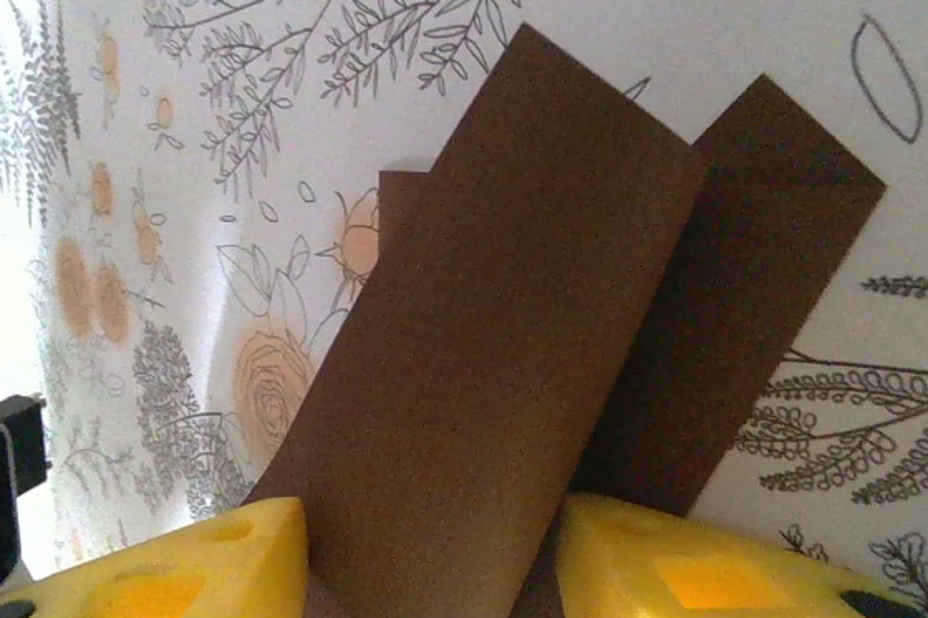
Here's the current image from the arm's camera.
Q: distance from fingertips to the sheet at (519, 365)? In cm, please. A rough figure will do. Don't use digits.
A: Three centimetres.
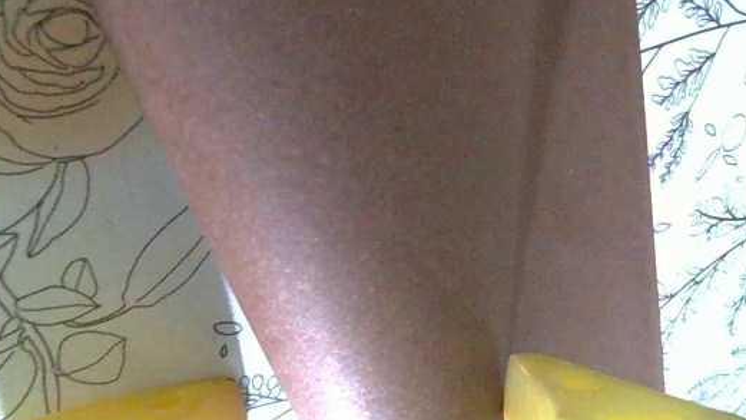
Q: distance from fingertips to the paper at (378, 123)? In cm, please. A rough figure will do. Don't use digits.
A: Four centimetres.
